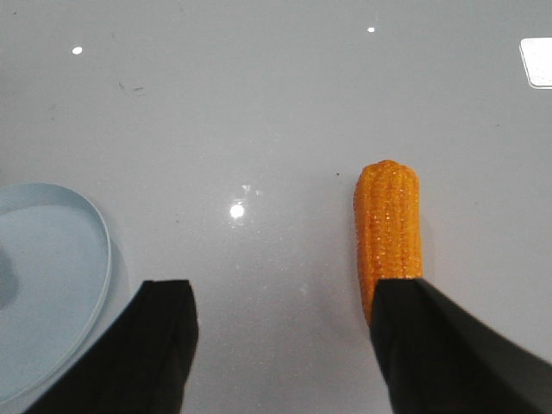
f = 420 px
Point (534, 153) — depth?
14 inches

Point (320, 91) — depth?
16 inches

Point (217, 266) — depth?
13 inches

